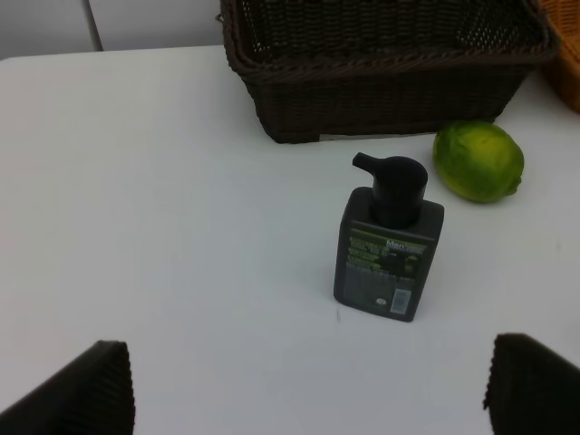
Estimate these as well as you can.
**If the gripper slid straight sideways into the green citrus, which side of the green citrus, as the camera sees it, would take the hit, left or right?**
left

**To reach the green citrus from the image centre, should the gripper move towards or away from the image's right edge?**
towards

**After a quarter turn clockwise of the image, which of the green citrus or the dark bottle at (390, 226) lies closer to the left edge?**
the dark bottle

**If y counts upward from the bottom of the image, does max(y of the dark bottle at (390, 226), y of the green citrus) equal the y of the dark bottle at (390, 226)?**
no

